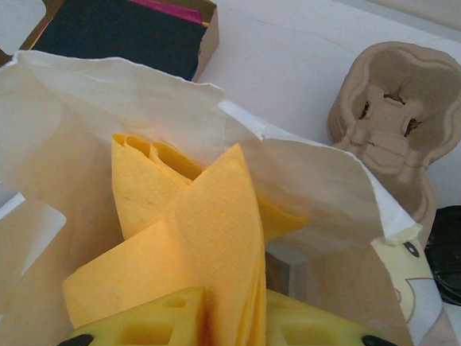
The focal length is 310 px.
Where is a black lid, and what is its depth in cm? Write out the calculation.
Pixel: (456, 254)
Opposite edges: (452, 206), (452, 304)
Size in the image = 304 - 206 = 98 px
Real size: about 8.8 cm
Depth = focal length * real size / size in the image = 310 * 8.8 / 98 = 27.8 cm
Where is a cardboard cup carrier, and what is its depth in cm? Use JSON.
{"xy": [400, 119], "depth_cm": 30.8}
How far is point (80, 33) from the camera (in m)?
0.385
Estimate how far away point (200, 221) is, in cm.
8.8
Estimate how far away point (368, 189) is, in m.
0.070
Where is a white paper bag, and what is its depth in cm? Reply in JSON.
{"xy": [91, 95], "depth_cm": 9.2}
